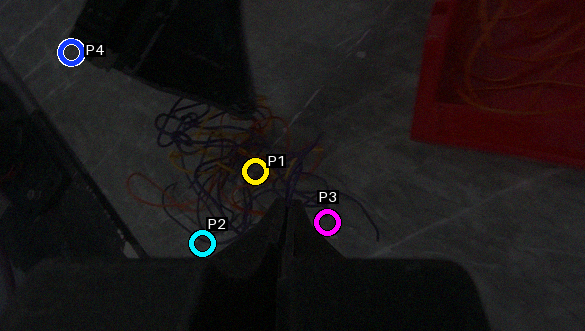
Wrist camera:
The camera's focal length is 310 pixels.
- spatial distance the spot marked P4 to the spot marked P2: 29.2cm
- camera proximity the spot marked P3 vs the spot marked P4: the spot marked P3
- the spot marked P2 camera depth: 26.8cm
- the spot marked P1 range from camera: 26.0cm
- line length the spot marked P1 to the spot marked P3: 7.4cm
